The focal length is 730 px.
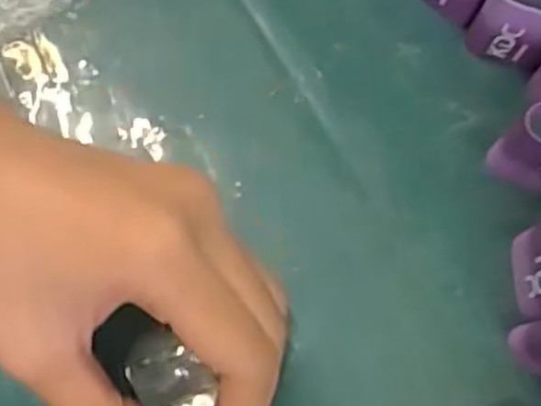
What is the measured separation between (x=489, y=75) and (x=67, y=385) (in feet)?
0.649

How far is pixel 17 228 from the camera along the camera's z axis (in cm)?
19.1

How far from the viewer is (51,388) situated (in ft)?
0.665

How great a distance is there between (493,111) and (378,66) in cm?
5.0

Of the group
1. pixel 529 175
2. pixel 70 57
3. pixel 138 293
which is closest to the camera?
pixel 138 293

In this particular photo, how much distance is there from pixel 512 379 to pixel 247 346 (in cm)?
12.4

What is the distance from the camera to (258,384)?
0.655 feet

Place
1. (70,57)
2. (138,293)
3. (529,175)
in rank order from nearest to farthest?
(138,293) → (529,175) → (70,57)

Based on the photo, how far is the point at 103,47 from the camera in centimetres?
30.9

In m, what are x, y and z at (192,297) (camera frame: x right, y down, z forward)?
(-0.020, 0.024, 0.187)

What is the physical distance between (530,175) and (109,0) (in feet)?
0.594

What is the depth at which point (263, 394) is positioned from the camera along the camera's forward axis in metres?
0.201

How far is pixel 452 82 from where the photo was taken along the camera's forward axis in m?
0.295

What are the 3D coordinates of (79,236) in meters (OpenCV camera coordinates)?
(-0.050, 0.009, 0.189)

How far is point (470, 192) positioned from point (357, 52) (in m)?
0.076

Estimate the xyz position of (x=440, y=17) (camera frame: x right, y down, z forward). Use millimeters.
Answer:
(69, -76, 296)

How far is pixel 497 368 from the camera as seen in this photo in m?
0.275

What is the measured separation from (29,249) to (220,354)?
0.058 metres

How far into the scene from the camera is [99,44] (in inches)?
12.13

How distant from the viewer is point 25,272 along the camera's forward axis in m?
0.190

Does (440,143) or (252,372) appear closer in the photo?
(252,372)

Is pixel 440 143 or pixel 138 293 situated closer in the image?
pixel 138 293

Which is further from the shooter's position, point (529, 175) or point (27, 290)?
point (529, 175)
